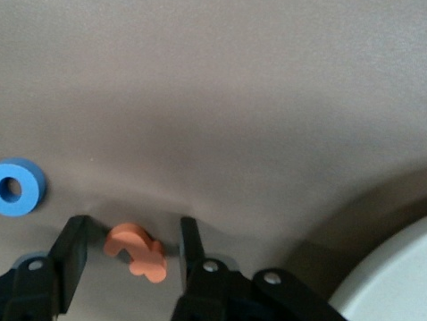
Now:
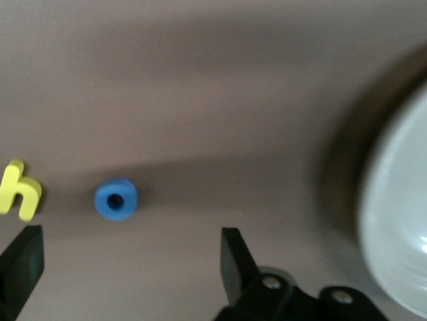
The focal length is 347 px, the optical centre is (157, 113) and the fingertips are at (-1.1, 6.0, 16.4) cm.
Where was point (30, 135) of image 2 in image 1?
out of view
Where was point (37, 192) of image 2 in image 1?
out of view
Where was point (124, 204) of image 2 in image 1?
[20, 197]
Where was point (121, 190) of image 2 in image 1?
[24, 176]
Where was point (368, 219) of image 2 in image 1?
out of view
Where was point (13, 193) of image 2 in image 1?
out of view
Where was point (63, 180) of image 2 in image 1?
out of view
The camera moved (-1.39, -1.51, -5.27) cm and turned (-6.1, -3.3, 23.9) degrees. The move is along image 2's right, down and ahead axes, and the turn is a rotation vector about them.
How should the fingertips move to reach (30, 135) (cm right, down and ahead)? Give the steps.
In image 1: out of view, so can't triangulate
Estimated depth: about 19.8 cm
Right of the camera = (x - centre x) * depth / focal length = (30 - 157) * 19.8 / 347 = -7.2 cm
Down from the camera = (y - centre y) * depth / focal length = (135 - 113) * 19.8 / 347 = 1.3 cm
From the fingertips = (right, down, depth) - fingertips = (-7.2, 1.3, 19.8) - (-1.1, 6.0, 16.4) = (-6.1, -4.7, 3.4) cm
Would the fingertips close on that exact spot? no
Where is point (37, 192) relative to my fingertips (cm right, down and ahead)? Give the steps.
In image 1: out of view, so can't triangulate
Estimated depth: about 20.2 cm
Right of the camera: about -7.1 cm
Down from the camera: about 4.7 cm
From the fingertips = (right, down, depth) - fingertips = (-7.1, 4.7, 20.2) - (-1.1, 6.0, 16.4) = (-6.0, -1.3, 3.8) cm
Would the fingertips close on that exact spot? no
